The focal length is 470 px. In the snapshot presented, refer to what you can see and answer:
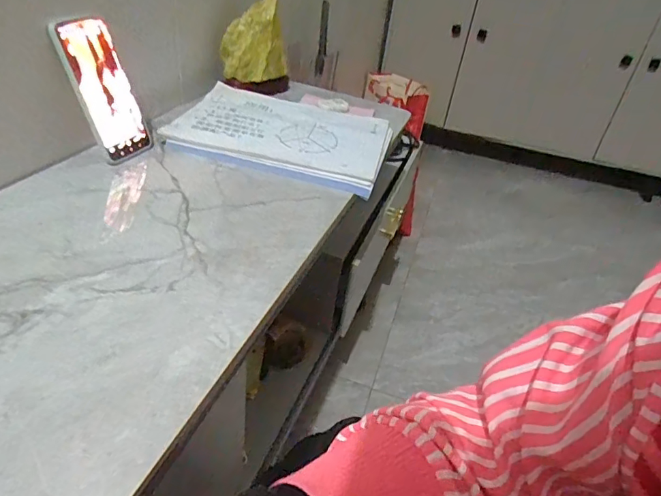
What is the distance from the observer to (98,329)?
0.373 meters

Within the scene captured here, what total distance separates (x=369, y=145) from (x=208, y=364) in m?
0.436

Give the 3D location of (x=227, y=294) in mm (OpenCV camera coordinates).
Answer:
(-92, 42, 422)

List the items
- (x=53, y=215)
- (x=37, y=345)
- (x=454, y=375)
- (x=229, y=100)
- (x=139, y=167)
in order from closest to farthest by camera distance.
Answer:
(x=37, y=345) < (x=53, y=215) < (x=139, y=167) < (x=229, y=100) < (x=454, y=375)

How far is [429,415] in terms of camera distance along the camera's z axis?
29.6cm

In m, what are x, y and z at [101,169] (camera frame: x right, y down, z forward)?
(-0.278, -0.095, 0.572)

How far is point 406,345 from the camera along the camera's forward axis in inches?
44.27

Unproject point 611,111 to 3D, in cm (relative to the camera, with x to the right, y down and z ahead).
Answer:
(106.3, -51.6, 178.4)

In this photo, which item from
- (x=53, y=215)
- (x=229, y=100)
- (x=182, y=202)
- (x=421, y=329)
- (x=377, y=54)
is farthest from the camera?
(x=377, y=54)

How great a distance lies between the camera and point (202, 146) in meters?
0.637

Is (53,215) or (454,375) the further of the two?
(454,375)

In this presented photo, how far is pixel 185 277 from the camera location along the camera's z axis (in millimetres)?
433

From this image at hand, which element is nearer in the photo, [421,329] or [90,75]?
[90,75]

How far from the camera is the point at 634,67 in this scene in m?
1.626

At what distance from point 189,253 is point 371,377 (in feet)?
2.230

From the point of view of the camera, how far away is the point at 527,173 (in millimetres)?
2236

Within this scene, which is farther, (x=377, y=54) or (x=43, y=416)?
(x=377, y=54)

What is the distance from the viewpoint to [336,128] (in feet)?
2.416

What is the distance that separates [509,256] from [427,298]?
0.413 metres

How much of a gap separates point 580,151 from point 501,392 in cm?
200.5

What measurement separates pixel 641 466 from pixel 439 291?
3.624 feet

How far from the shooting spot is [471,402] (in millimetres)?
317

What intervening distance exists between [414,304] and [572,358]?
1010 mm
